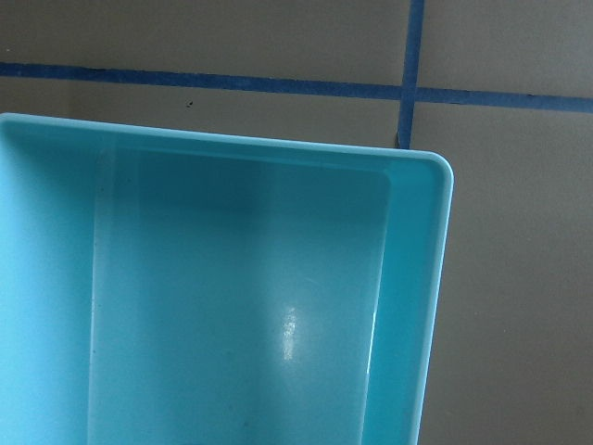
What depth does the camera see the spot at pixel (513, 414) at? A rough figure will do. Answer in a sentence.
By my estimate, the spot at pixel (513, 414) is 14 inches from the camera.

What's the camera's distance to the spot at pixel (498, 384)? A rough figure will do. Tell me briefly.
The depth of the spot at pixel (498, 384) is 13 inches.

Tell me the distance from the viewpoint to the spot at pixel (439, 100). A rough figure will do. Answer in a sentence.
By my estimate, the spot at pixel (439, 100) is 12 inches from the camera.

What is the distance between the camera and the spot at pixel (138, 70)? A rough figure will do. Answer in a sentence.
Looking through the camera, the spot at pixel (138, 70) is about 13 inches away.

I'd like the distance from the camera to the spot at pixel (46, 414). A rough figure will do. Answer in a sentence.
The distance from the camera to the spot at pixel (46, 414) is 12 inches.

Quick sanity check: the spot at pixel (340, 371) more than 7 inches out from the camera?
Yep.

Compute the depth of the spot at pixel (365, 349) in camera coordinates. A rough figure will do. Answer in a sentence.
Seen from the camera, the spot at pixel (365, 349) lies at a depth of 13 inches.

